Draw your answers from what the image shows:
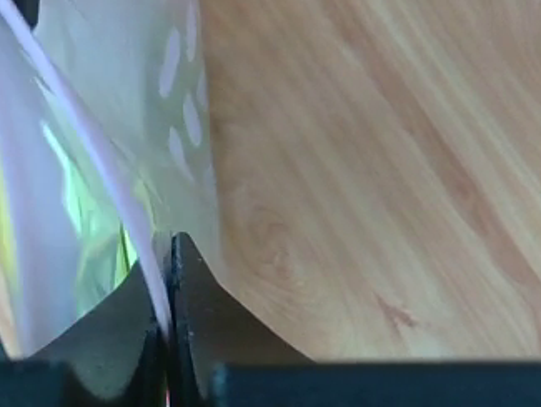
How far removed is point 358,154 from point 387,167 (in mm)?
16

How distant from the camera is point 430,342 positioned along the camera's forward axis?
34.5cm

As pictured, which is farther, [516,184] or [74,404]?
[516,184]

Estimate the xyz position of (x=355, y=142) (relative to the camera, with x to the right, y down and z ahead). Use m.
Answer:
(0.045, -0.033, 0.358)

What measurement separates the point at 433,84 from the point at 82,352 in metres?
0.310

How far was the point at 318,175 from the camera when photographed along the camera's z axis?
1.174ft

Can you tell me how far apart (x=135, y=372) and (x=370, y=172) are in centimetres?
29.3

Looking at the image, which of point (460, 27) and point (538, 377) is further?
point (460, 27)

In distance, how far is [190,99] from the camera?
1.196ft

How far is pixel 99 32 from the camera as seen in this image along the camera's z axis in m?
0.369

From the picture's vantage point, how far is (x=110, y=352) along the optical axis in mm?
81

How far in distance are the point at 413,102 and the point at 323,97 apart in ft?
0.156

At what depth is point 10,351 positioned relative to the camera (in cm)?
36.2

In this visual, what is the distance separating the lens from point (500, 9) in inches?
14.14

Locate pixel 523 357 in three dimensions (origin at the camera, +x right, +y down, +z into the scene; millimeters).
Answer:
(123, 75, 341)

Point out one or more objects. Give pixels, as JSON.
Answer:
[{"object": "dotted film", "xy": [183, 89]}]

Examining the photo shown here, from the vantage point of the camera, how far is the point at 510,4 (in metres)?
0.359
